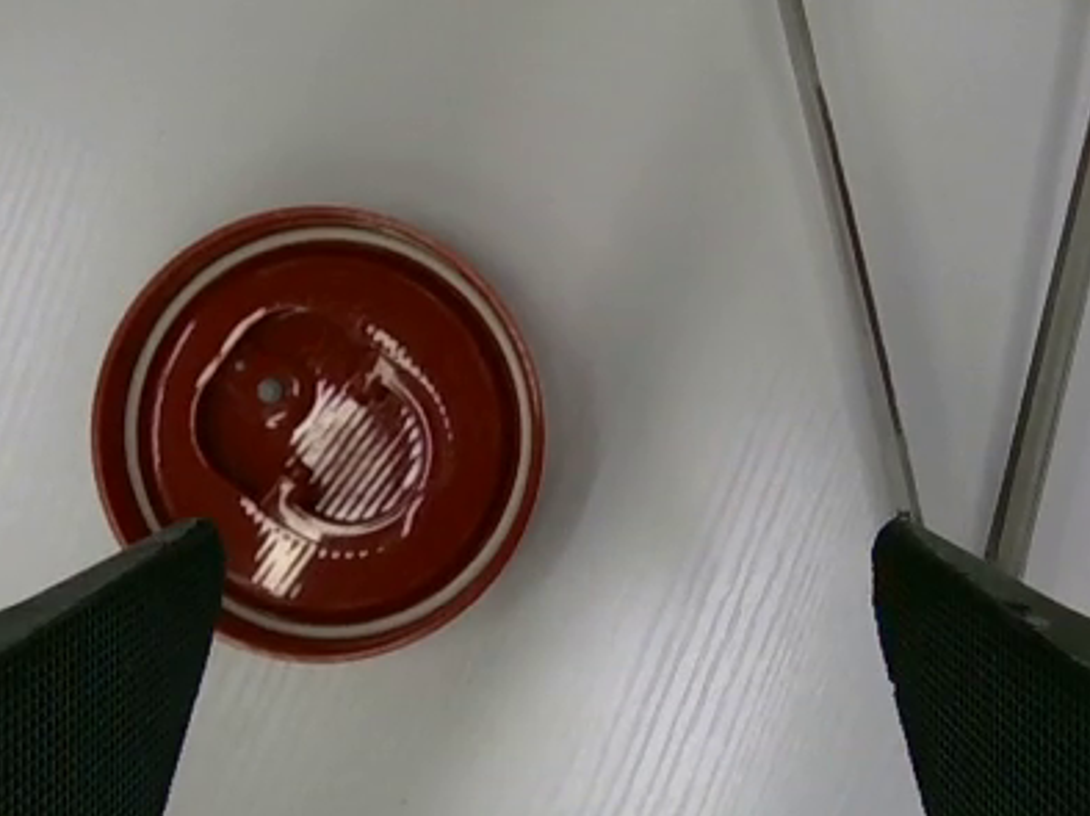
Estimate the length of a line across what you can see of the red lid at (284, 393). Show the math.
Physical span ≈ 11.6 cm
Edge pixels: (155, 277), (491, 578)
Apparent span = √((491 - 155)² + (578 - 277)²) = 451 px
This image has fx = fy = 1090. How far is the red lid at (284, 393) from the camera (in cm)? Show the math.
Distance from the camera = focal length × physical span / apparent span = 1090 × 11.6 / 451 = 28.0 cm
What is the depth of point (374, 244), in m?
0.28
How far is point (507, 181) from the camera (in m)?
0.29
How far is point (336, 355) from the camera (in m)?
0.29
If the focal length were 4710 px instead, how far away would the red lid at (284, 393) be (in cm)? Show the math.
Distance from the camera = focal length × physical span / apparent span = 4710 × 11.6 / 451 = 121.1 cm
